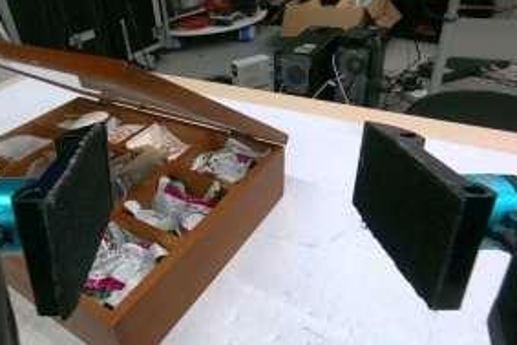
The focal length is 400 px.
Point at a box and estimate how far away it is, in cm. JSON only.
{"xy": [316, 8], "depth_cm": 241.3}
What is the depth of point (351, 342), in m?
0.232
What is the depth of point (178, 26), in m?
2.889
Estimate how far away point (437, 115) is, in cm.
89.2
